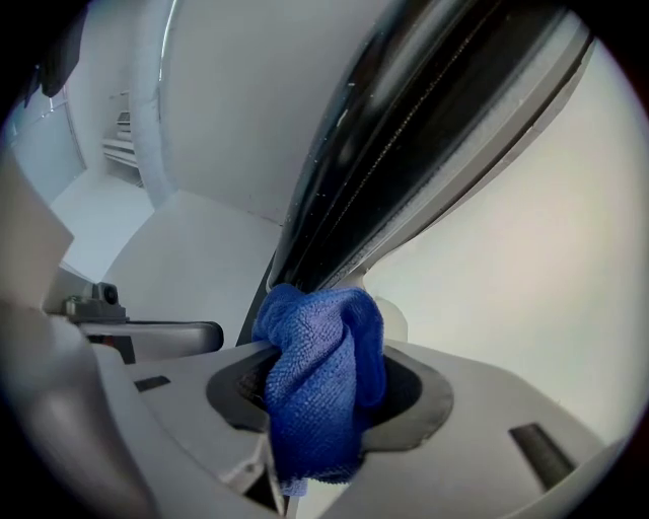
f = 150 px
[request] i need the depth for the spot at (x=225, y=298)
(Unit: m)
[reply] 0.181
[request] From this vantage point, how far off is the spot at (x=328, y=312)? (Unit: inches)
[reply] 2.9
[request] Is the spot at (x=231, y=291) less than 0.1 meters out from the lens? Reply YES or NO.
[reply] NO
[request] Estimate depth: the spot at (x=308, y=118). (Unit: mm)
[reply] 138
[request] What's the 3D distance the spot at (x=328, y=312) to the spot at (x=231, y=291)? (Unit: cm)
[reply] 17.6
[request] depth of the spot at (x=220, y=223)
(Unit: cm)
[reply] 23.2
